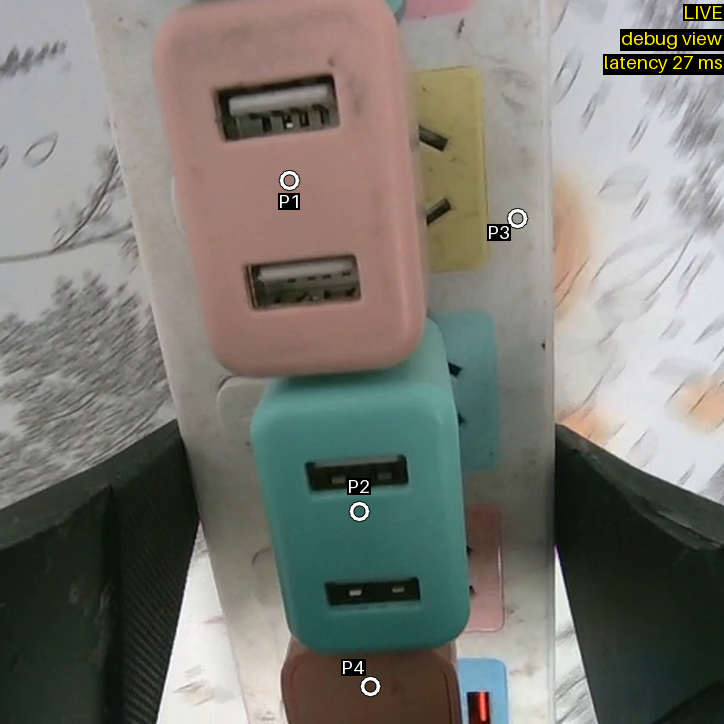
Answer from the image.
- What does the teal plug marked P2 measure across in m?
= 0.029
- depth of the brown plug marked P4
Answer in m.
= 0.100
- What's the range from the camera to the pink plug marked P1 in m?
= 0.077
